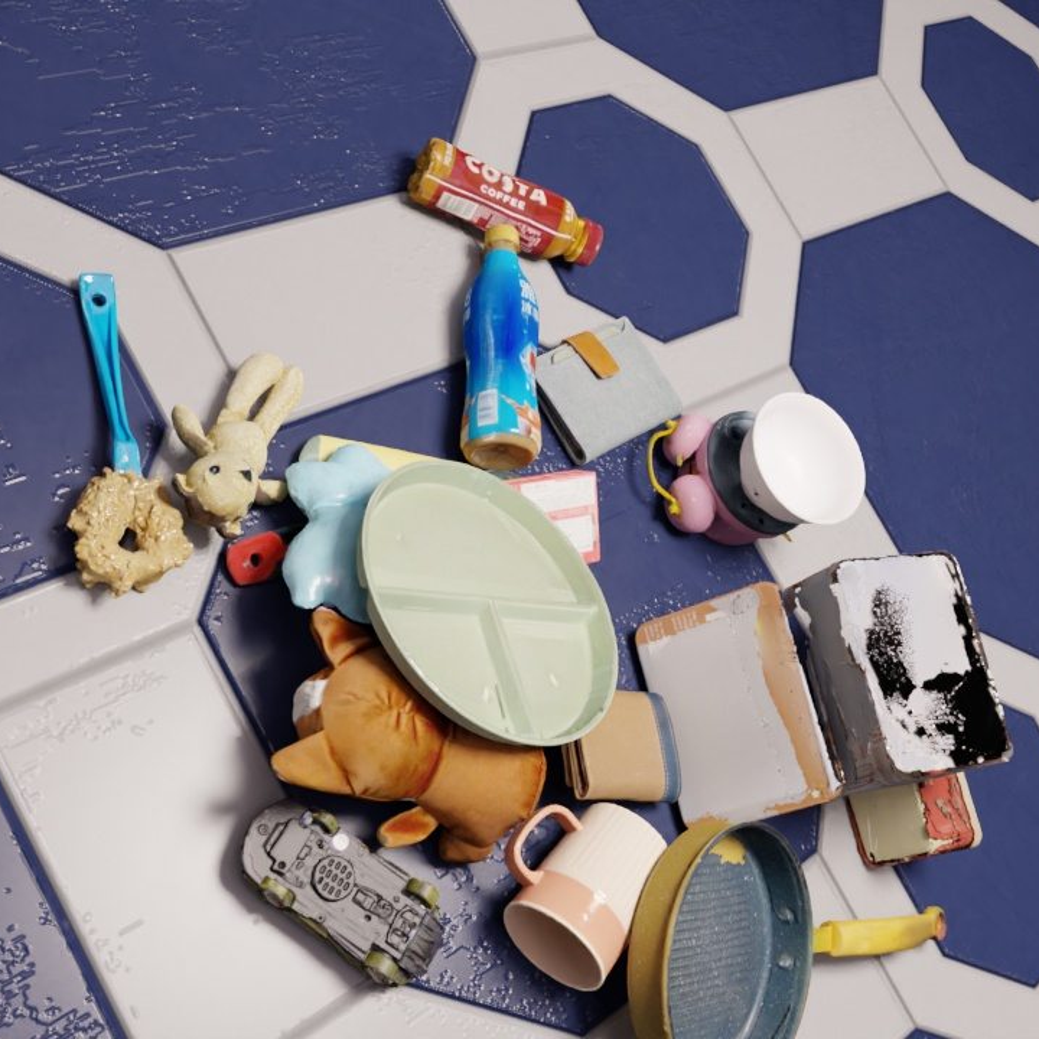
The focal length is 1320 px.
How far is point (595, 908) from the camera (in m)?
0.909
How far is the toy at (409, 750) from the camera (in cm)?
90.7
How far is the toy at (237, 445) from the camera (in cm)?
95.9
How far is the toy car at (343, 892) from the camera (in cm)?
88.6
